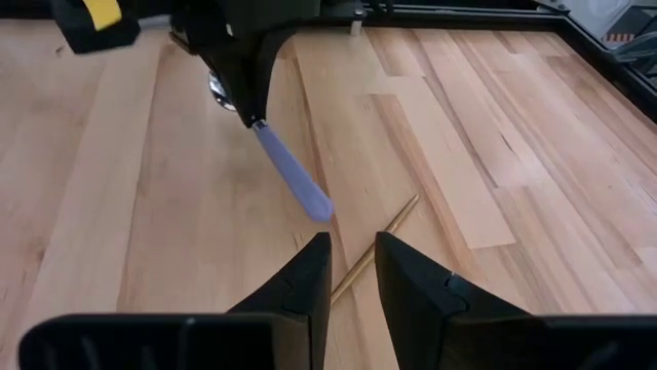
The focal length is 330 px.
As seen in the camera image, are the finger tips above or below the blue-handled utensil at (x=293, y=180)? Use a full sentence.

In the camera image, the finger tips are below the blue-handled utensil at (x=293, y=180).

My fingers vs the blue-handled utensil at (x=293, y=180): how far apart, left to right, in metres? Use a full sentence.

The left/right gap between the gripper fingers and the blue-handled utensil at (x=293, y=180) measures 0.034 metres to the left.

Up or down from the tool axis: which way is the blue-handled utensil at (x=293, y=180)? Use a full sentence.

For pointing at the blue-handled utensil at (x=293, y=180), the required vertical shift in the gripper's frame is down.

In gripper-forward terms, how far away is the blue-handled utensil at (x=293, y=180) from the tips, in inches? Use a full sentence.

The gripper's remaining advance to be level with the blue-handled utensil at (x=293, y=180) is 4.7 inches.

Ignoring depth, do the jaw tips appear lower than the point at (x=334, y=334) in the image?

No.

